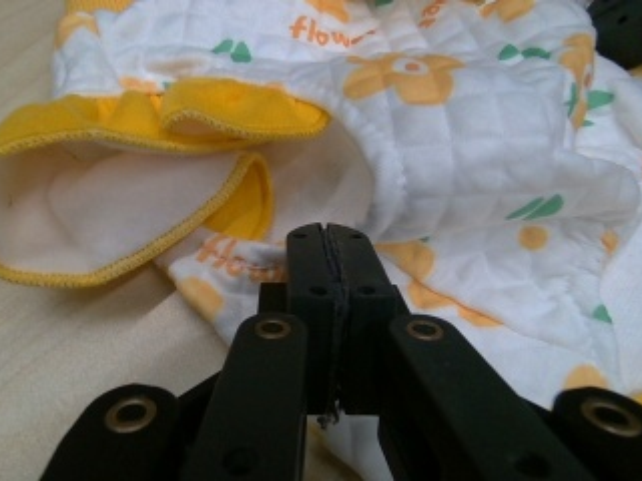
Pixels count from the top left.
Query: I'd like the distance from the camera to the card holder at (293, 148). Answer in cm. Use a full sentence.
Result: This photo doesn't show any card holder.
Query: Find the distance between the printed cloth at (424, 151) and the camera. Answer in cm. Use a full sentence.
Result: Looking through the camera, the printed cloth at (424, 151) is about 8.8 cm away.
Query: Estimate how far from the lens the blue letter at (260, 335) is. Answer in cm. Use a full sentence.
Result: The camera can't see the blue letter from here.
